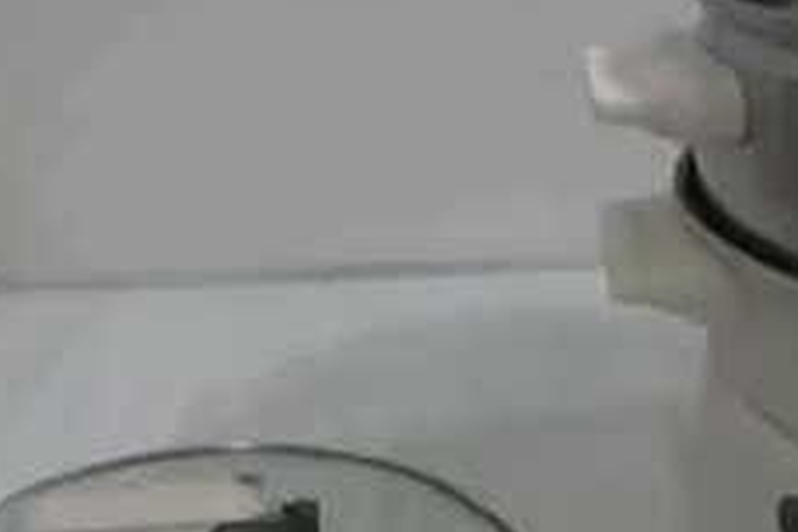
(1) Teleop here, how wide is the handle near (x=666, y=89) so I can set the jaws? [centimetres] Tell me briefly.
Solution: The handle near (x=666, y=89): about 5 centimetres.
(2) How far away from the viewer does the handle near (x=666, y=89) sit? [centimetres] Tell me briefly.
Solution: 35 centimetres from the camera.
